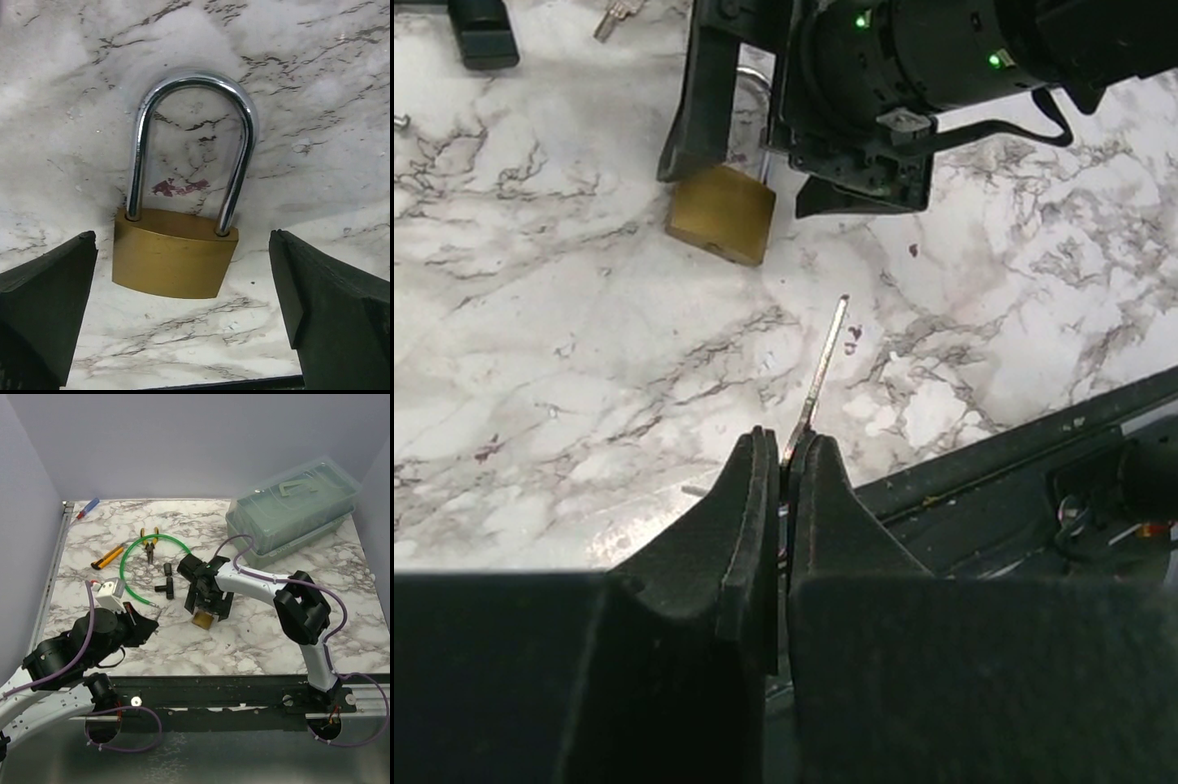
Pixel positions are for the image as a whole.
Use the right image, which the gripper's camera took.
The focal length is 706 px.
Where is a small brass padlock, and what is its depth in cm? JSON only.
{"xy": [721, 216], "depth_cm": 37.9}
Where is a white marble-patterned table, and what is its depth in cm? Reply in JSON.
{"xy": [461, 372], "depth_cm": 31.6}
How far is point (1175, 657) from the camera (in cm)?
3.2
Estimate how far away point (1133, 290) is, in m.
0.63
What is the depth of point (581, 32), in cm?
36.3
